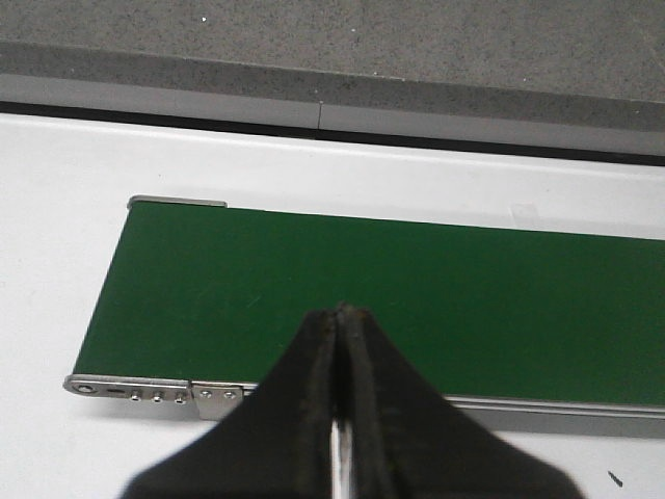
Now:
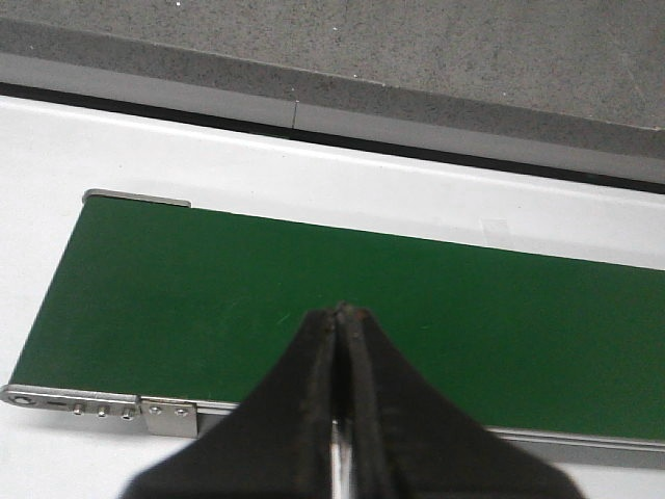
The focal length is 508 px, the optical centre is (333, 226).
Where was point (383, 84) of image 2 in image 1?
[403, 79]
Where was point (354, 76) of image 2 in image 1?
[375, 74]
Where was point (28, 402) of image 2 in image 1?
[90, 391]
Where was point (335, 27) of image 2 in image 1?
[353, 29]
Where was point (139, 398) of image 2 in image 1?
[190, 383]
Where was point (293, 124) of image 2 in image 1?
[318, 124]
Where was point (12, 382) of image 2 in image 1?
[75, 372]
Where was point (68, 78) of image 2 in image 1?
[107, 96]
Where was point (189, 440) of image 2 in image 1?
hidden
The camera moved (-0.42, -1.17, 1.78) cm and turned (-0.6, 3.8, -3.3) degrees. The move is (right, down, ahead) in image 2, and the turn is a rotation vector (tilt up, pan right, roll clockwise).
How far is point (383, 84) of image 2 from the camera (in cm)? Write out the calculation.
Match in image 1: (403, 79)
Lens distortion: small
Corrected for the turn = (403, 79) rotated by (0.6, -3.8, 3.3) degrees = (378, 78)
Disparity in y = 78 - 84 = -6 px, too small to triangulate
Estimated depth: about 49.5 cm
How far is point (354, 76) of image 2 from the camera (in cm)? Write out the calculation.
Match in image 1: (375, 74)
Lens distortion: small
Corrected for the turn = (375, 74) rotated by (0.6, -3.8, 3.3) degrees = (350, 70)
Disparity in y = 70 - 76 = -6 px, too small to triangulate
Estimated depth: about 49.4 cm
